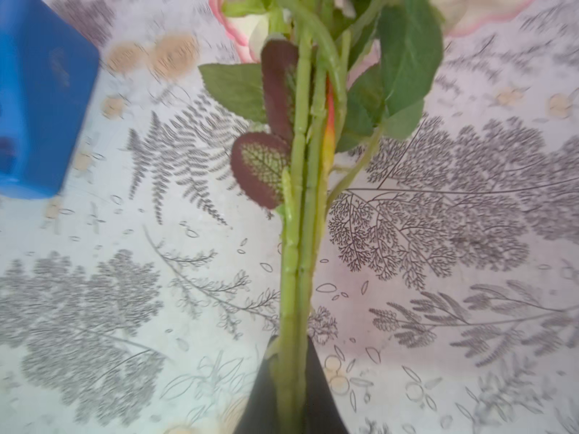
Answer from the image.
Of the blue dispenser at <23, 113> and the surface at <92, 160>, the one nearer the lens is the blue dispenser at <23, 113>.
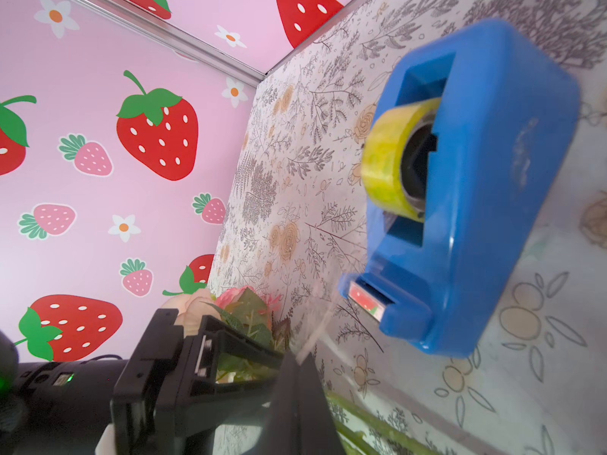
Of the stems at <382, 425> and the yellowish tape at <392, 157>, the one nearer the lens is the yellowish tape.
